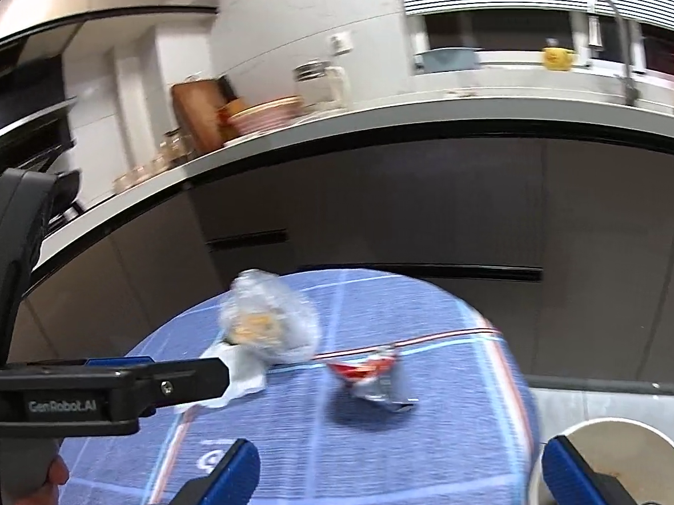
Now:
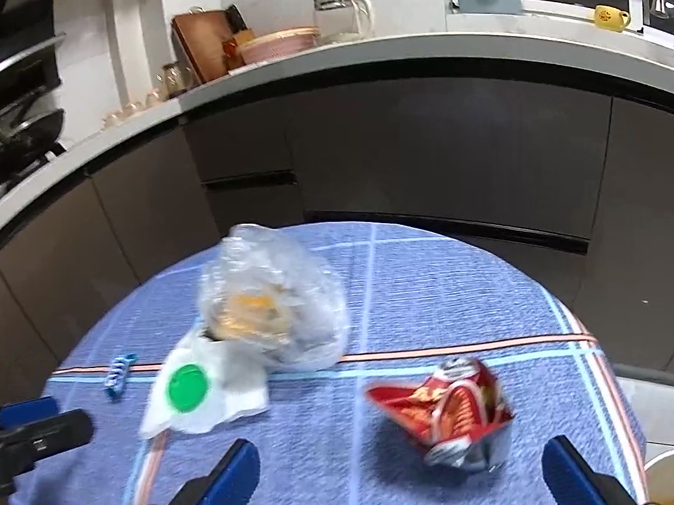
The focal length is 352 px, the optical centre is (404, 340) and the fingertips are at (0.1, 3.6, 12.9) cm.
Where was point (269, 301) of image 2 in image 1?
[267, 318]
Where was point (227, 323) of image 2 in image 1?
[240, 331]
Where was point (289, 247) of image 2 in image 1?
[280, 284]
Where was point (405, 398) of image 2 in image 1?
[351, 371]
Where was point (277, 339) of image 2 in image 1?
[272, 341]
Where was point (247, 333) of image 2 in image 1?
[252, 337]
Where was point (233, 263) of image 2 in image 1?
[242, 292]
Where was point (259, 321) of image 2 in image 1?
[260, 331]
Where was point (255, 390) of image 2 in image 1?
[257, 376]
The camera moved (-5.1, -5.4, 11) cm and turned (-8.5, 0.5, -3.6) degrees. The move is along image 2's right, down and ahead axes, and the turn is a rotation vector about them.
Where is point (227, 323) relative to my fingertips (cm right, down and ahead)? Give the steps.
Match in image 1: (240, 331)
Lens distortion: noticeable, but triangulation still works here
Without the rotation = (240, 331) rotated by (8.5, -0.5, 3.6) degrees = (236, 267)
Disparity in y = 267 − 323 = -56 px
Pixels from centre = 267 − 340 = -73 px
Depth = (focal length × move down − pixels from centre × move ahead) ÷ disparity = (352 × (-5.4) − (-73) × 11) ÷ (-56) = (-1900.8 − (-803)) ÷ (-56) = -1097.8 ÷ (-56) = 19.6 cm
Right of the camera ≈ -10.9 cm
Down from the camera ≈ -1.1 cm
From the fingertips = (right, down, depth) − fingertips = (-10.9, -1.1, 19.6) − (0.1, 3.6, 12.9) = (-11.0, -4.7, 6.7) cm
Is that point where the fingertips would close? no
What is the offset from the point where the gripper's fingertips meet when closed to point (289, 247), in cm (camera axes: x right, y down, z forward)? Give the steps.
Match in image 1: (280, 284)
Lens distortion: small
Without the rotation = (280, 284) rotated by (8.5, -0.5, 3.6) degrees = (277, 220)
Disparity in y = 220 − 247 = -27 px
Pixels from centre = 220 − 340 = -120 px
Depth = (focal length × move down − pixels from centre × move ahead) ÷ disparity = (352 × (-5.4) − (-120) × 11) ÷ (-27) = (-1900.8 − (-1320)) ÷ (-27) = -580.8 ÷ (-27) = 21.5 cm
Right of the camera ≈ -7.5 cm
Down from the camera ≈ -6.1 cm
From the fingertips = (right, down, depth) − fingertips = (-7.5, -6.1, 21.5) − (0.1, 3.6, 12.9) = (-7.6, -9.7, 8.6) cm
Is that point where the fingertips would close? no
